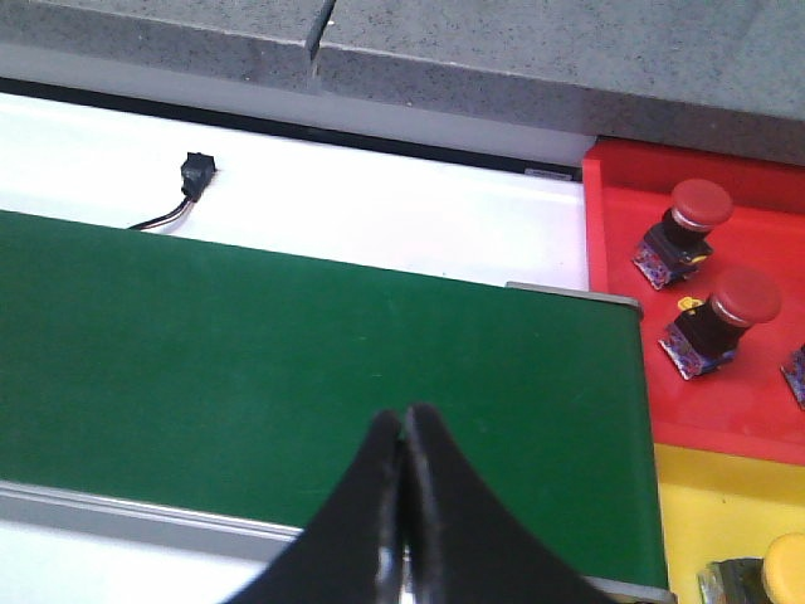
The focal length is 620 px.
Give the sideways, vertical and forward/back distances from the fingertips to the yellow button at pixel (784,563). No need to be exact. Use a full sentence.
The move that takes the tool tip to the yellow button at pixel (784,563), in its own frame, is 6 inches to the right, 5 inches down and 4 inches forward.
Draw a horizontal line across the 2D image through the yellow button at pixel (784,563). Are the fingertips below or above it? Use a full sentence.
In the 2D image, the fingertips are above the yellow button at pixel (784,563).
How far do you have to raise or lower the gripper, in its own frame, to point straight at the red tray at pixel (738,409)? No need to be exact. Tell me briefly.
It's 5 inches down in the gripper's frame.
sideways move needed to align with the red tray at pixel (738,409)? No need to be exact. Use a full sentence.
The TCP must translate sideways to align with the red tray at pixel (738,409), by 8 inches to the right.
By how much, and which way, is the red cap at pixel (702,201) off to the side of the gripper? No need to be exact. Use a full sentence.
For the fingers to line up with the red cap at pixel (702,201), the hand should shift 7 inches to the right.
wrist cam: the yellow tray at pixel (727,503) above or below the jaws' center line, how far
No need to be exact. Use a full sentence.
The vertical component of the yellow tray at pixel (727,503)'s offset from the gripper axis, in the wrist image, is 7 inches down.
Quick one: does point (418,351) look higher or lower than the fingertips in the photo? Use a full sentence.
Point (418,351) is higher in the photo.
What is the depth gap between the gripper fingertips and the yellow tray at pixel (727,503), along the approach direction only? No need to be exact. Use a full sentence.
Projected onto the approach axis, the distance from the fingertips to the yellow tray at pixel (727,503) comes to 8 inches.
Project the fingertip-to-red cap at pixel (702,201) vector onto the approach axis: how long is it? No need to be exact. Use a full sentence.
The approach depth from the fingertips to the red cap at pixel (702,201) is about 11 inches.
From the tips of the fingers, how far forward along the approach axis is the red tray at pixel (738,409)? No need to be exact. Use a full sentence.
The approach depth from the fingertips to the red tray at pixel (738,409) is about 10 inches.
